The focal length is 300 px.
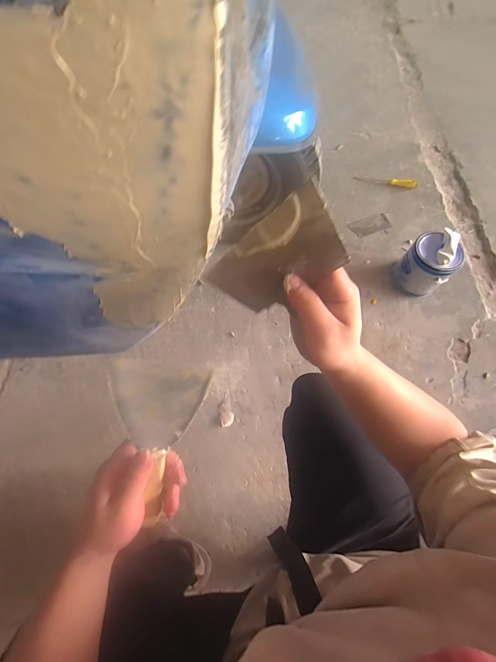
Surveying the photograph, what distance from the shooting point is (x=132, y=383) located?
0.29 meters

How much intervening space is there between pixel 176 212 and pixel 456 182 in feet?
4.85

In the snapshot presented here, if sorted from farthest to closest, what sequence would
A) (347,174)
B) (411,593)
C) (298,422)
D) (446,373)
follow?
1. (347,174)
2. (446,373)
3. (298,422)
4. (411,593)

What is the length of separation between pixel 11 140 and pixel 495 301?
4.480 feet

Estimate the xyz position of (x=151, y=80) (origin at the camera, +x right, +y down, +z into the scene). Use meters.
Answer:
(-0.051, -0.133, 0.161)

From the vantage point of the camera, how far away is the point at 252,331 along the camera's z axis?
102.5 cm

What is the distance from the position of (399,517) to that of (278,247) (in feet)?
1.51

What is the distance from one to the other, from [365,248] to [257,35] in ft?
3.12

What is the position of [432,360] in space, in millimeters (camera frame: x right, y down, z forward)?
(613, 96, 1007)

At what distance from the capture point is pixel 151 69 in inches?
6.16

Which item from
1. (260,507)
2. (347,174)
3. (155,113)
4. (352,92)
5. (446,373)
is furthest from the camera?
(352,92)

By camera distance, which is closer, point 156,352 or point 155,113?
point 155,113

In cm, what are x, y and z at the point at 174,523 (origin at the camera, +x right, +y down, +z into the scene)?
(-20.1, 52.9, 83.5)

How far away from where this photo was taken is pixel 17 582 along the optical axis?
82.2 cm

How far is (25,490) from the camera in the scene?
88.3 cm

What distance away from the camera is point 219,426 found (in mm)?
926

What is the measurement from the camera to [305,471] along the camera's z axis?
568 millimetres

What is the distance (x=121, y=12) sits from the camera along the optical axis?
135 mm

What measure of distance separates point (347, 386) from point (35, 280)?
347 mm

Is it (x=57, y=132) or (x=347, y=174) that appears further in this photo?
(x=347, y=174)

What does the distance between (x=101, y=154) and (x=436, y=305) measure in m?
1.16

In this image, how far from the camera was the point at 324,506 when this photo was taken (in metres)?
0.53

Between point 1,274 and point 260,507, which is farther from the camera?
point 260,507
